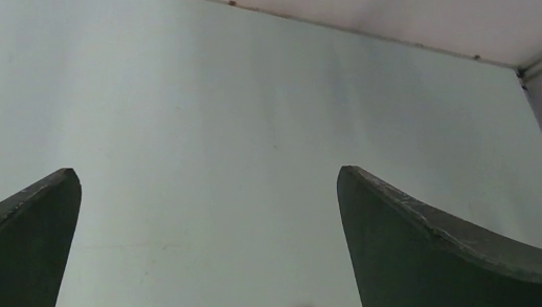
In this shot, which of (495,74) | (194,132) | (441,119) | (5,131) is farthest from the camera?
(495,74)

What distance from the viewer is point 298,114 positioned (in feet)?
2.25

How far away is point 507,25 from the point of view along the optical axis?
88.6cm

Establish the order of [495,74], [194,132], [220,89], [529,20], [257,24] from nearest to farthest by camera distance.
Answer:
[194,132] < [220,89] < [257,24] < [529,20] < [495,74]

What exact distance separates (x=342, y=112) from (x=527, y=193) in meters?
0.36

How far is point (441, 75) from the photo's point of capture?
0.88m

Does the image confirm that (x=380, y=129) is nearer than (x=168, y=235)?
No

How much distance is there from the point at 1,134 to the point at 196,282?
0.28 m

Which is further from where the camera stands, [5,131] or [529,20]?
[529,20]

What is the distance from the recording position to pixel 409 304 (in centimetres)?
10.1

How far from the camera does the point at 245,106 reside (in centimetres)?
64.8

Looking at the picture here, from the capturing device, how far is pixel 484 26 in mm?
881

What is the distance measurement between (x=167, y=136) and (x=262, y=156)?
13.3 cm

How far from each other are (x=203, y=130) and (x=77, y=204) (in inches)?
18.13

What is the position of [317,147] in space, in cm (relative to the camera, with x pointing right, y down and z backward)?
(6.5, -1.0, -67.4)

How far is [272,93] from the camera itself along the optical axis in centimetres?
68.0

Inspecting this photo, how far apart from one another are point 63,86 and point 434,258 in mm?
541

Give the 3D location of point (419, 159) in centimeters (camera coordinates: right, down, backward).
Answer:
(23.1, 0.8, -75.4)

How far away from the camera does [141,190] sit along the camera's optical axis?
1.728 feet

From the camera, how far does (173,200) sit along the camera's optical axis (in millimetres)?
540

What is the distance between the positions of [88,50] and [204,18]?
196 millimetres

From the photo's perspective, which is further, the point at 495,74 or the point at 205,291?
the point at 495,74

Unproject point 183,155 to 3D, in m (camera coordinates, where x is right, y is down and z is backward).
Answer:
(-0.113, 0.002, -0.571)
